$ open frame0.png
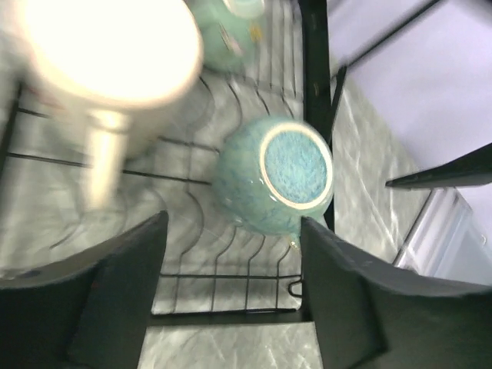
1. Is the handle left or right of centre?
left
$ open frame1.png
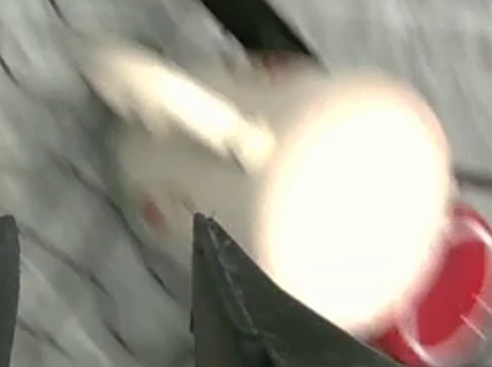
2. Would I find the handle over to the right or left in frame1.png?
left
